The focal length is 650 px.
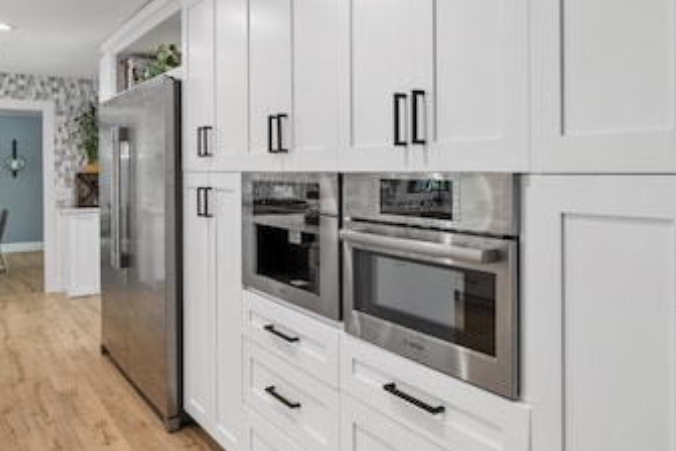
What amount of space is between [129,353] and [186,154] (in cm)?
144

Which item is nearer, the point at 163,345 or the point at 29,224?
the point at 163,345

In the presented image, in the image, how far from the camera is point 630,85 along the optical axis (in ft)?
3.74

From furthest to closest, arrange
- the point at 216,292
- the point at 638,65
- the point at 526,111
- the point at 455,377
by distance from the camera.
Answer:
the point at 216,292 > the point at 455,377 > the point at 526,111 > the point at 638,65

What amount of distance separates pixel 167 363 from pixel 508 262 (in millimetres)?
2470

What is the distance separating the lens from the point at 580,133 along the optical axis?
124 centimetres

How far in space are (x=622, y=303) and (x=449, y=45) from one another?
731 mm

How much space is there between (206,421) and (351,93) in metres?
1.97

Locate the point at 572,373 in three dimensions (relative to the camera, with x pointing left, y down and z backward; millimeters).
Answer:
(-480, 298, -1320)

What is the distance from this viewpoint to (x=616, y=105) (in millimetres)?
1170

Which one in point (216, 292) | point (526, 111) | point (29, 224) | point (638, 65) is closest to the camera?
point (638, 65)

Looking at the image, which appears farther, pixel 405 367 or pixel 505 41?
pixel 405 367

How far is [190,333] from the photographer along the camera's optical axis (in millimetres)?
3401

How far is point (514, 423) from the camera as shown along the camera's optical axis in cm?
147

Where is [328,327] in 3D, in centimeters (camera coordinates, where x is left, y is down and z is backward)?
(2, 33, -219)

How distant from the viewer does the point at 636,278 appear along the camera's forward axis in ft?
3.85

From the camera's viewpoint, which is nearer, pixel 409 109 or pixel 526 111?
pixel 526 111

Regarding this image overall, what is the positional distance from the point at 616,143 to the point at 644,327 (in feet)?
1.11

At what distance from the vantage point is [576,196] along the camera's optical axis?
4.17ft

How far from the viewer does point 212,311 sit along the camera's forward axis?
3.11 m

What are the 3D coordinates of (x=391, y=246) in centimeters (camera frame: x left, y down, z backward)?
(-15, 6, -182)

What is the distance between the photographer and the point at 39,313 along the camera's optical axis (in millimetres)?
6385

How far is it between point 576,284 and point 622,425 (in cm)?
27
